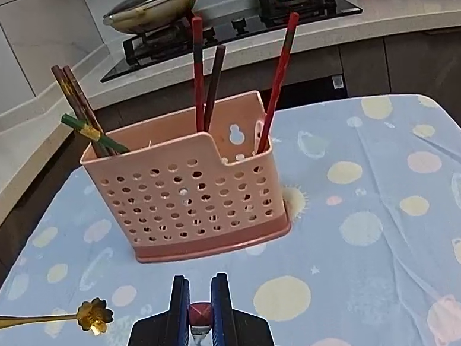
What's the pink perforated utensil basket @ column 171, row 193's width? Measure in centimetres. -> Approximately 17.8 centimetres
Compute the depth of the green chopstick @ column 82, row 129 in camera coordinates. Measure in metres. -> Approximately 0.306 metres
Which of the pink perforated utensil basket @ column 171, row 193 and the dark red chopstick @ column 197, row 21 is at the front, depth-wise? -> The dark red chopstick
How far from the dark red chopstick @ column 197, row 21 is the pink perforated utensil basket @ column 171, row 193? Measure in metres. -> Approximately 0.167 metres
